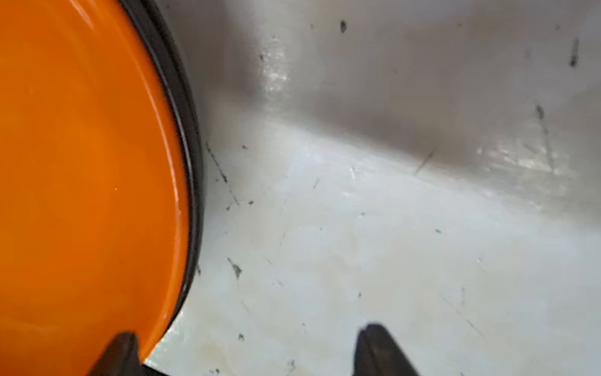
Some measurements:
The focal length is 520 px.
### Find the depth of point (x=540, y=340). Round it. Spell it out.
six inches

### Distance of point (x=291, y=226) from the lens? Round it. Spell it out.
six inches

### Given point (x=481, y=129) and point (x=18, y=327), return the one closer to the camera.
point (x=481, y=129)

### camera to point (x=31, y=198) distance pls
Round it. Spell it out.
six inches

